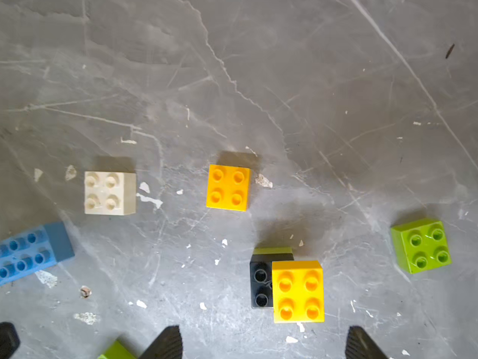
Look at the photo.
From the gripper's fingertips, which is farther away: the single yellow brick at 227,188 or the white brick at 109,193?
the white brick
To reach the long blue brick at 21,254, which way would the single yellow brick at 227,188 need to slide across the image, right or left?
left
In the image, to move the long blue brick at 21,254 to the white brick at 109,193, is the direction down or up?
up
